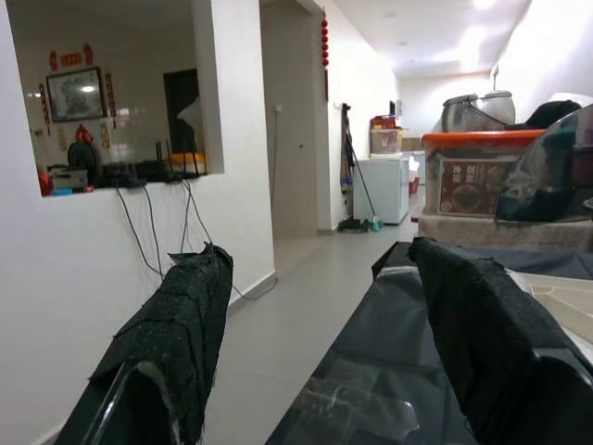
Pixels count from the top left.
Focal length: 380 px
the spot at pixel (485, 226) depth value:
119 cm
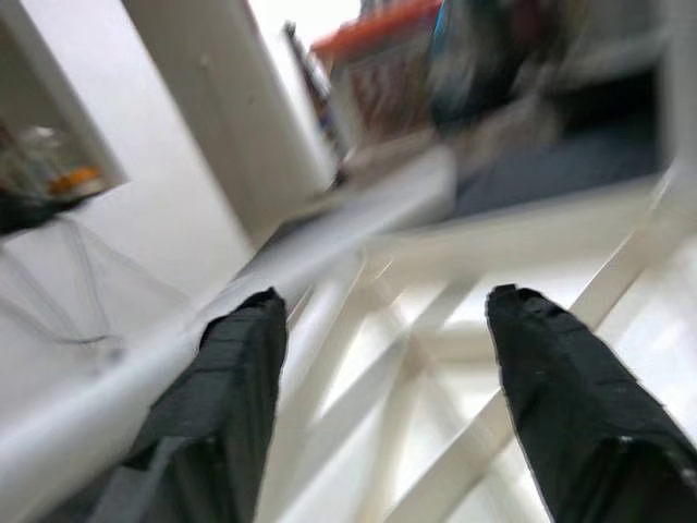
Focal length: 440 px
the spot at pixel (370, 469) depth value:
23 cm
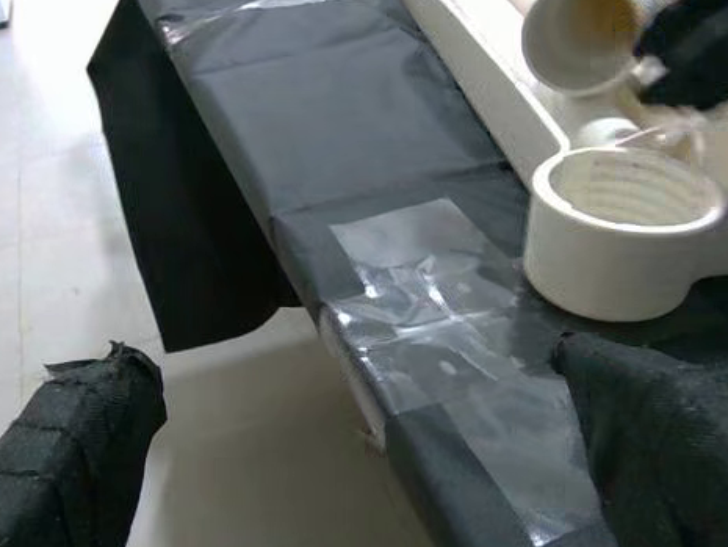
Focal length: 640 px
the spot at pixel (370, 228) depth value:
27 cm
